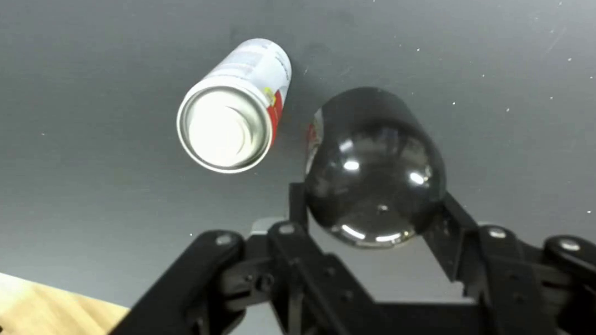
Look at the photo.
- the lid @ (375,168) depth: 13.6 cm
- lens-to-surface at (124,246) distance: 43.7 cm
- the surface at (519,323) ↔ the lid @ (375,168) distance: 6.6 cm
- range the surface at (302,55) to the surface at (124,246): 28.0 cm
